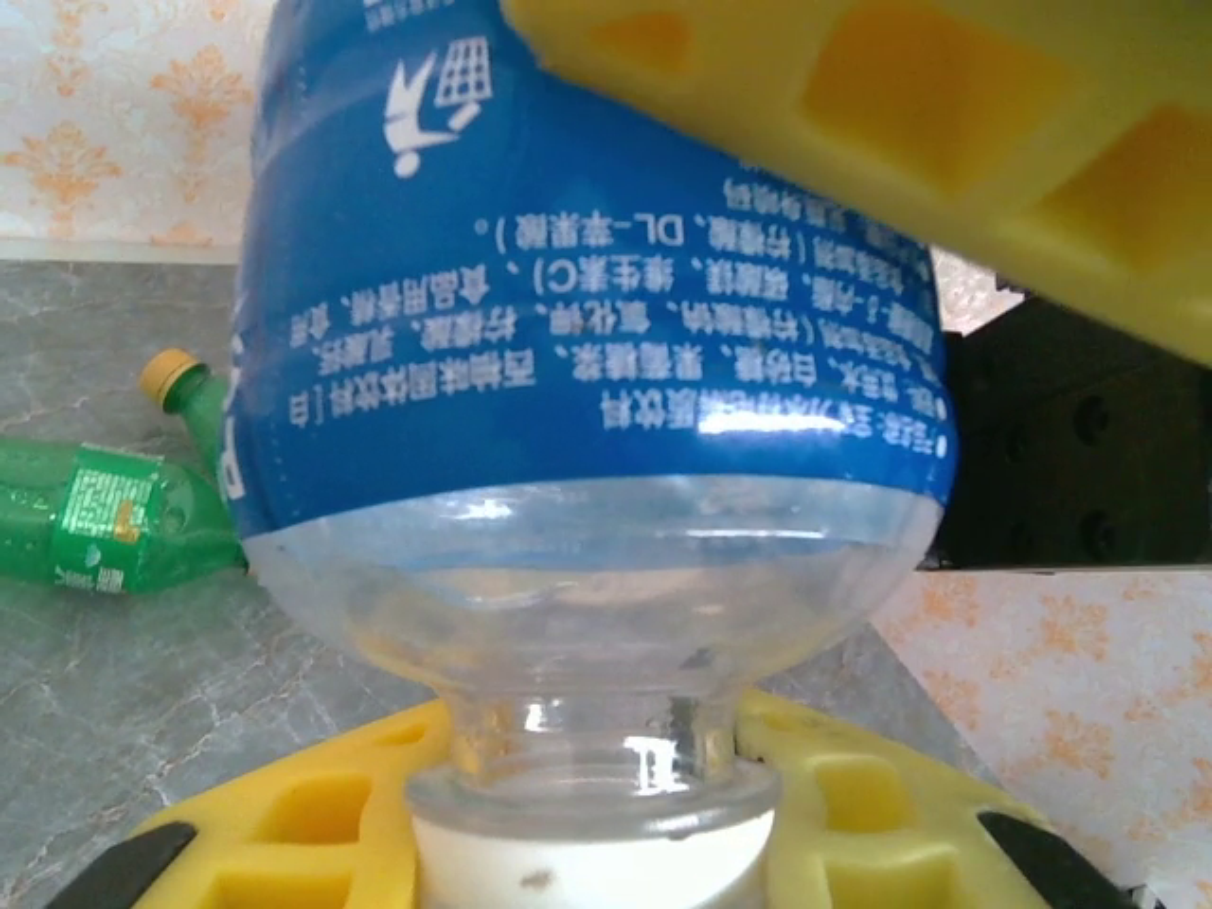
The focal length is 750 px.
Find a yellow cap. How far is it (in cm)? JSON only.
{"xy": [171, 364], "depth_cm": 38.1}
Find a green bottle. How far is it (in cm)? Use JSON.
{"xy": [95, 519], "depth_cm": 29.8}
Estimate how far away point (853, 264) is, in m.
0.060
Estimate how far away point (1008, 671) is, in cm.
60.4
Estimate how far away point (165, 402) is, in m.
0.378
